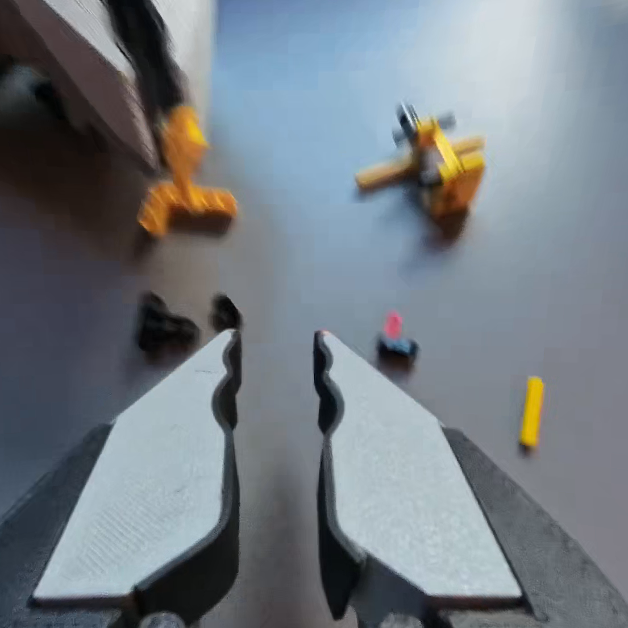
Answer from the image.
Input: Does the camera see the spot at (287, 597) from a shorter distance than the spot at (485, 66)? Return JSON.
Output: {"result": true}
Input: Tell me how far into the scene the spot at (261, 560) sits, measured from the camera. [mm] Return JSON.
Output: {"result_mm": 146}
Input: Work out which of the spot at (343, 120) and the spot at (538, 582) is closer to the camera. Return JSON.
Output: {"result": "spot at (538, 582)"}
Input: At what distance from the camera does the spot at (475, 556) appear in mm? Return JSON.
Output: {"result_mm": 67}
